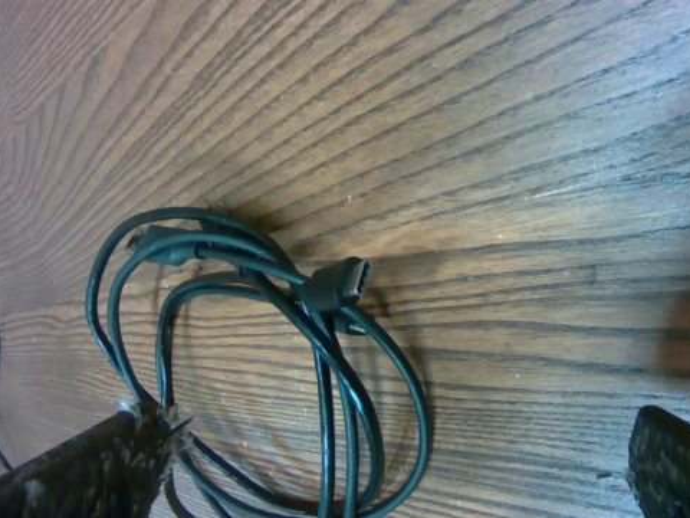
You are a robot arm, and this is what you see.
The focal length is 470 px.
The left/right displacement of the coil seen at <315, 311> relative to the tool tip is 2.9 cm to the left.
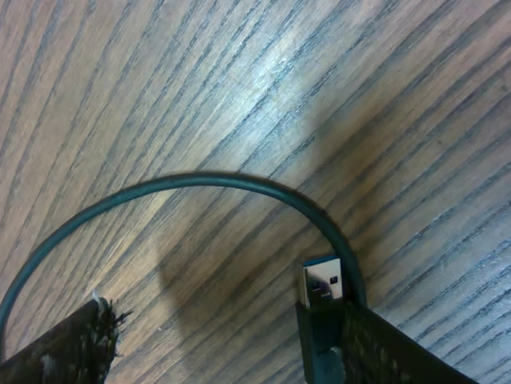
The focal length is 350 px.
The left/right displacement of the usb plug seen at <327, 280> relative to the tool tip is 2.8 cm to the right.
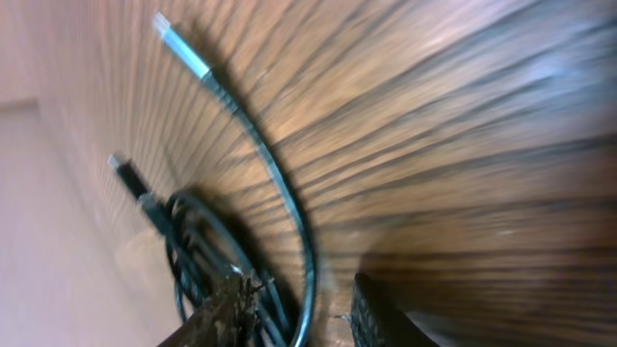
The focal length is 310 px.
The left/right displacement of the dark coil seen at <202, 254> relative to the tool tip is 5.9 cm to the left.
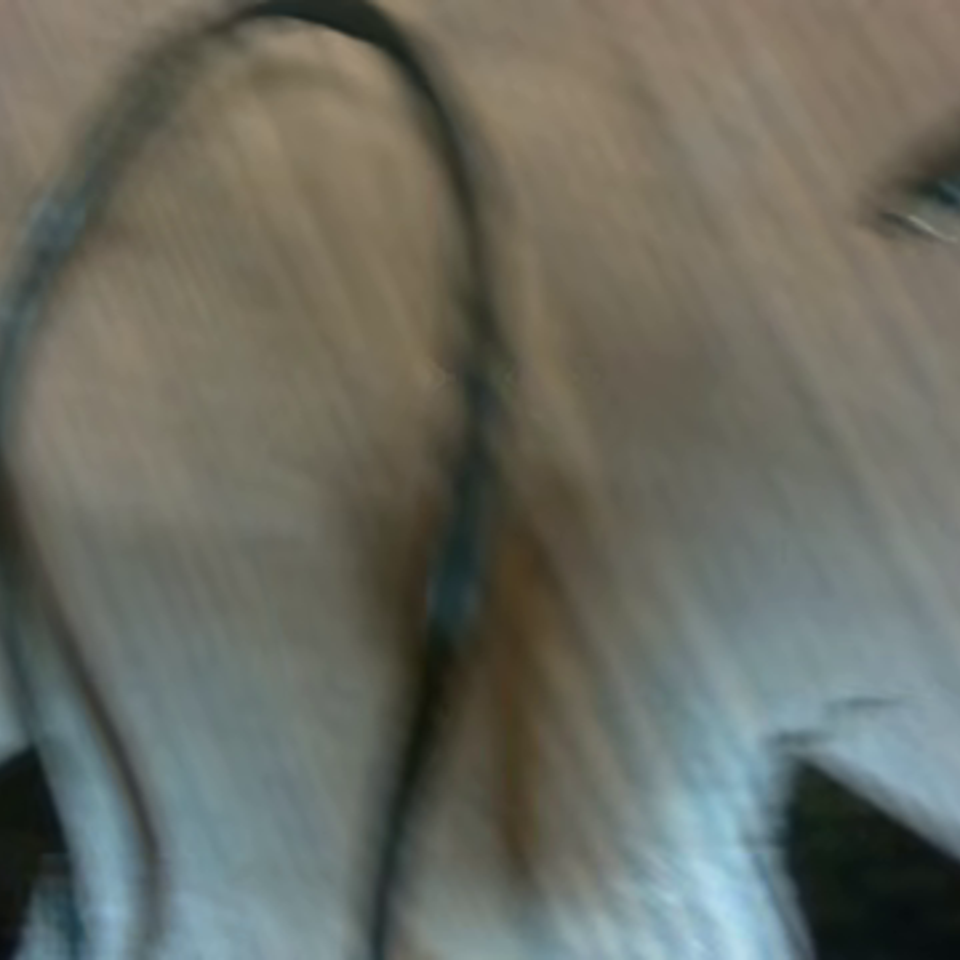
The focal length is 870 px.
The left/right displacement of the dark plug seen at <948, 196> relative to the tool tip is 9.5 cm to the right.
